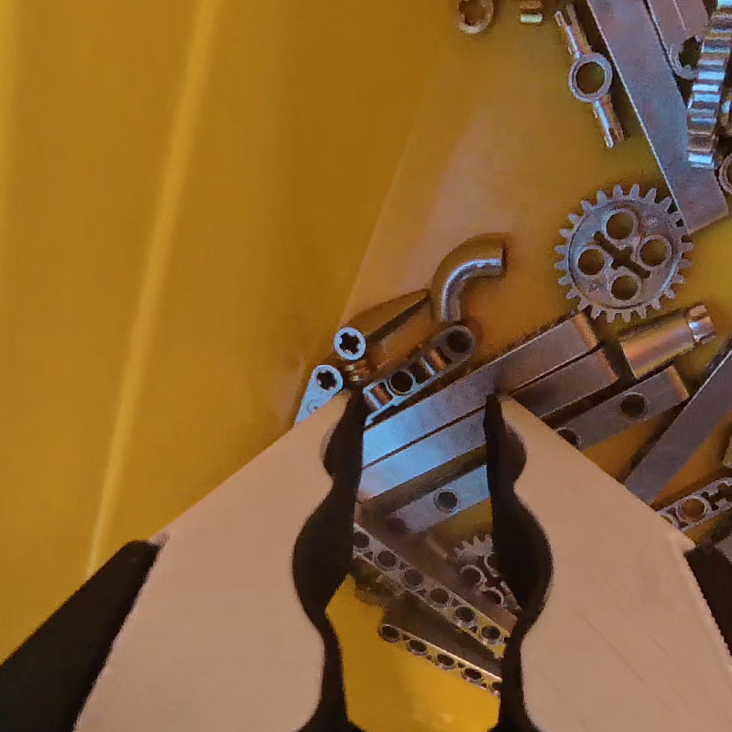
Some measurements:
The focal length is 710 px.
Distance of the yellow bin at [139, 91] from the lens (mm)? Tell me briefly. In camera coordinates, the yellow bin at [139, 91] has a depth of 75 mm.
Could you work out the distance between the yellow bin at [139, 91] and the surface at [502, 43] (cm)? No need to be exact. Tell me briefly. The distance from the yellow bin at [139, 91] to the surface at [502, 43] is 8 cm.
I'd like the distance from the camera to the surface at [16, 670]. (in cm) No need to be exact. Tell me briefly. The camera sees the surface at [16, 670] at a depth of 8 cm.
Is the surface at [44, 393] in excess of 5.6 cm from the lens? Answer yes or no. yes
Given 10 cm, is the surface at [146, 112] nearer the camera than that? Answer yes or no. yes
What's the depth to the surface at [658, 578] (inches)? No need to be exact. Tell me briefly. The surface at [658, 578] is at a depth of 3 in.
